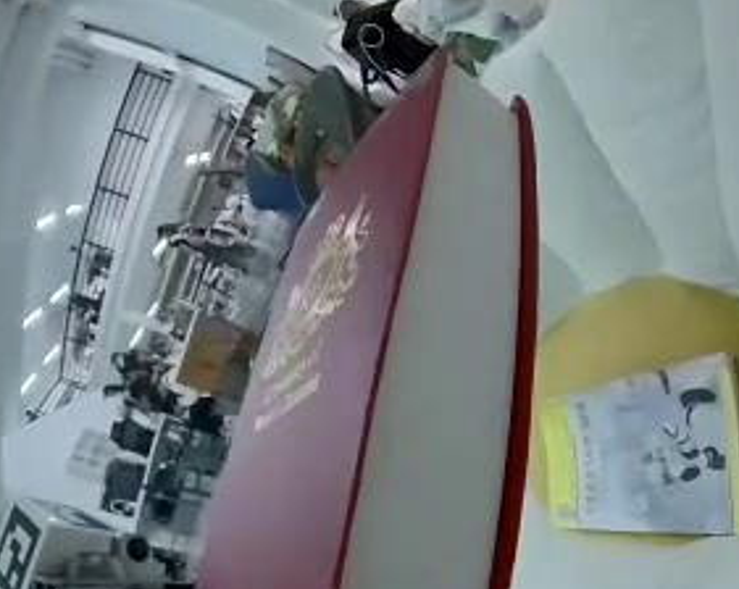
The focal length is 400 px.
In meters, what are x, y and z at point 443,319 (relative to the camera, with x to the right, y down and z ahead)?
(0.017, 0.005, 0.093)

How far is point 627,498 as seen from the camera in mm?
379

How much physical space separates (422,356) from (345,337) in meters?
0.02

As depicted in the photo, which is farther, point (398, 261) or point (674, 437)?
point (674, 437)

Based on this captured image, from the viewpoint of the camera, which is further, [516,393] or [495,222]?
[495,222]

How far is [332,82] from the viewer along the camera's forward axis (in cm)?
124.1

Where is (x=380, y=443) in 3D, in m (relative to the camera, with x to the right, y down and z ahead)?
(0.002, 0.029, 0.074)

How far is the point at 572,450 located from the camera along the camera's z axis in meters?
0.47

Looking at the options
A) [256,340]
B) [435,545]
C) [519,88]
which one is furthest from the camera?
[256,340]

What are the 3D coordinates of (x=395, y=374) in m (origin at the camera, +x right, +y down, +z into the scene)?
(0.006, 0.016, 0.082)

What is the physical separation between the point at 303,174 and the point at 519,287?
1618mm

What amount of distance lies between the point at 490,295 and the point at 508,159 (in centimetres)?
5.1

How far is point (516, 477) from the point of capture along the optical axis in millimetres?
82

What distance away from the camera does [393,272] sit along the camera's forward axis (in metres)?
0.10

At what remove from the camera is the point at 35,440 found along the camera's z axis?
359.8 centimetres

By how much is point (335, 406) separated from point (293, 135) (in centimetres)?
228.3

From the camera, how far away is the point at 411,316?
3.55 inches

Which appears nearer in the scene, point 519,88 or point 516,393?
point 516,393

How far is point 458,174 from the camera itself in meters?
0.12

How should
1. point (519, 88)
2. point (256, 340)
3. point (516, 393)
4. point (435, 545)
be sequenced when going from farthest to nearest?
1. point (256, 340)
2. point (519, 88)
3. point (516, 393)
4. point (435, 545)

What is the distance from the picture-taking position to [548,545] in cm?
44.8

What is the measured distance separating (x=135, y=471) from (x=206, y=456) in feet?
3.36

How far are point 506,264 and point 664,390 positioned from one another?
421mm
